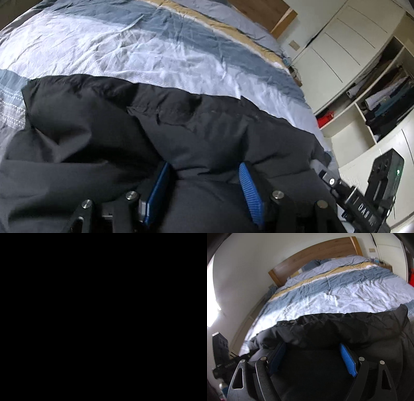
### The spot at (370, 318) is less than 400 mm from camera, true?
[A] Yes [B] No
A

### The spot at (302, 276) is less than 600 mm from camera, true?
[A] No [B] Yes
A

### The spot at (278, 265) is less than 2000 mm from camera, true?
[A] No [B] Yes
B

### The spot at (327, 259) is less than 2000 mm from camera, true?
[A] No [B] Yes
B

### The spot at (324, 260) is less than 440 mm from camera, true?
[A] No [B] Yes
A

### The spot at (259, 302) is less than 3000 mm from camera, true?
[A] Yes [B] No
A

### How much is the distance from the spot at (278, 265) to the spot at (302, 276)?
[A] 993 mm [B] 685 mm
B

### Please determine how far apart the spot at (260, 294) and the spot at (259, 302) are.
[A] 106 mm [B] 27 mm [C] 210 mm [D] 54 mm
C

